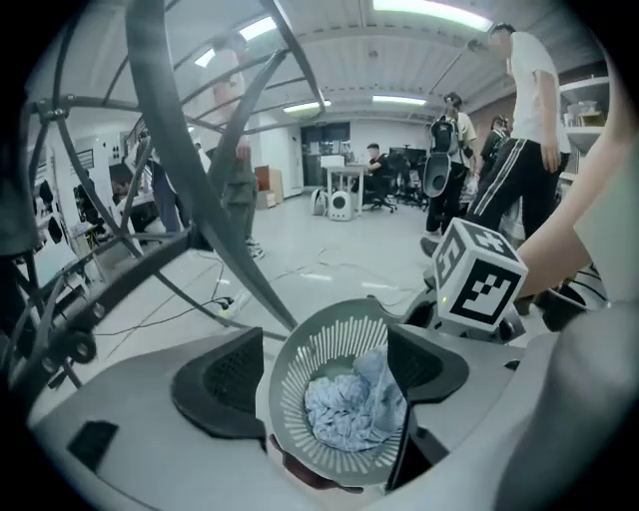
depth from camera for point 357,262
Estimated at 110.9 centimetres.
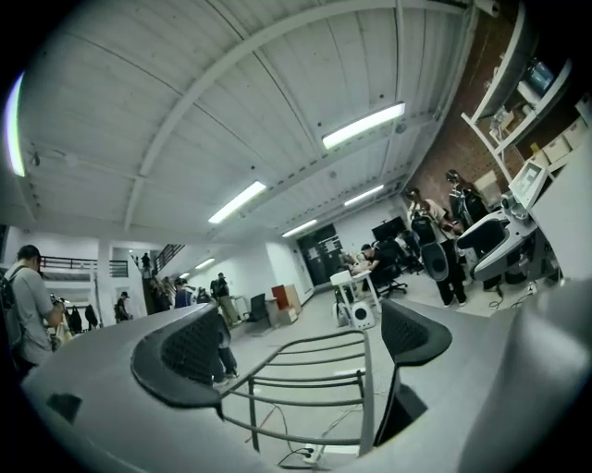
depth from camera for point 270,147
Estimated at 175.5 centimetres.
